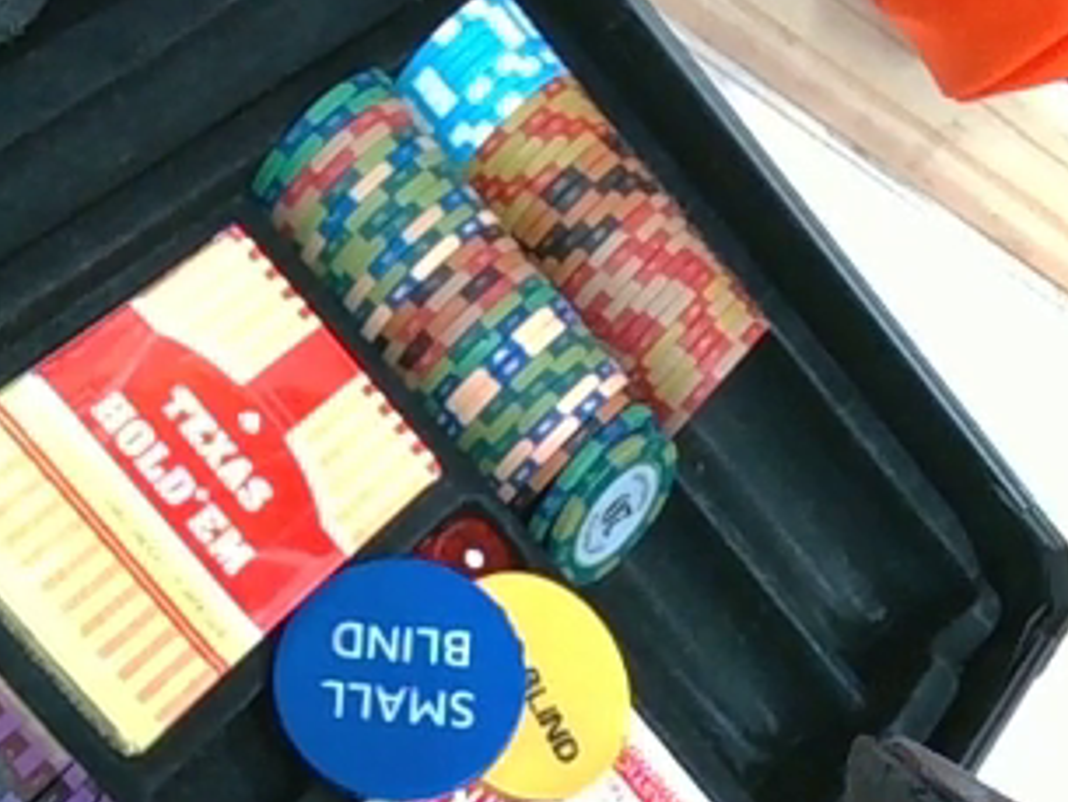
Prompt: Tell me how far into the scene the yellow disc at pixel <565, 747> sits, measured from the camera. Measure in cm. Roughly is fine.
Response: 30 centimetres

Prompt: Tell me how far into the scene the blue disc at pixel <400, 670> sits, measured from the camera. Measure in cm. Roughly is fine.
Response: 29 centimetres

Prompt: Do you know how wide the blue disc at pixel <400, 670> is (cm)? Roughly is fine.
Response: 5 centimetres

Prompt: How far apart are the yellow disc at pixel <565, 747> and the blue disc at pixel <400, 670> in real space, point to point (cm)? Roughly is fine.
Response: 4 centimetres

